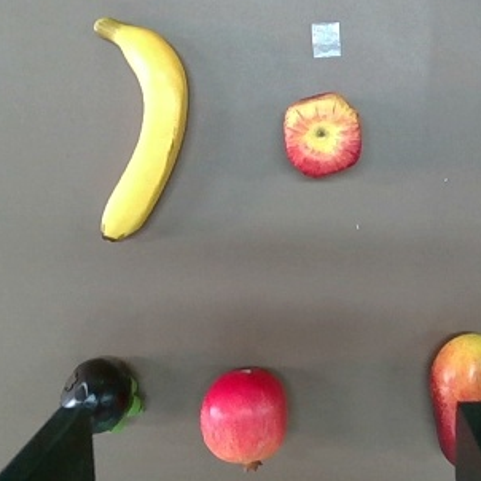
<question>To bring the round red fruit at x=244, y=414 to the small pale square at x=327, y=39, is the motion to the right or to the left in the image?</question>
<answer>Right</answer>
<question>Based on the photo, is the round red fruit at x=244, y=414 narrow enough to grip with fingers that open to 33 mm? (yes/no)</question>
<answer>No</answer>
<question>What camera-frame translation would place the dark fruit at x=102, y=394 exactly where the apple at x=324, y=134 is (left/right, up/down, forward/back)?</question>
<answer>188 mm right, then 218 mm up, then 32 mm back</answer>
